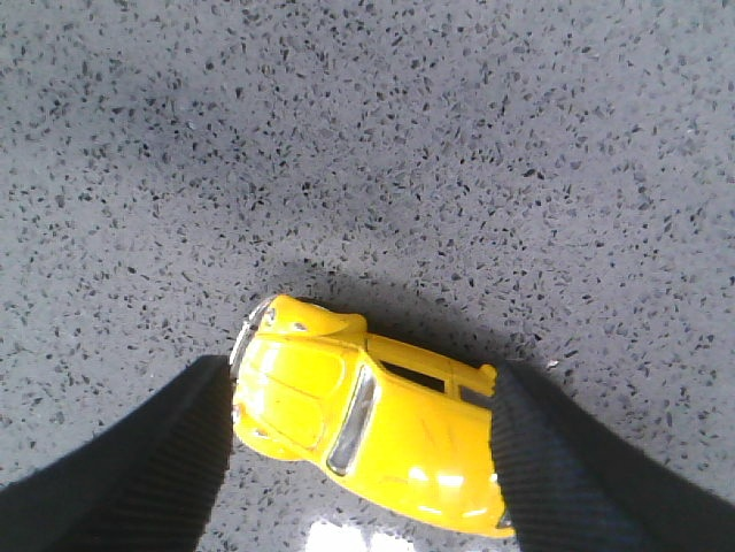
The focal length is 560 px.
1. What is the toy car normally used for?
It is normally used for children to play with.
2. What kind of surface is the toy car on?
A grey surface with dark speckles
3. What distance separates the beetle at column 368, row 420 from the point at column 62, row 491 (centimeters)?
9.7 cm
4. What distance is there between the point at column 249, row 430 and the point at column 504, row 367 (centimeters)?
8.6 cm
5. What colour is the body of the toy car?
Bright yellow
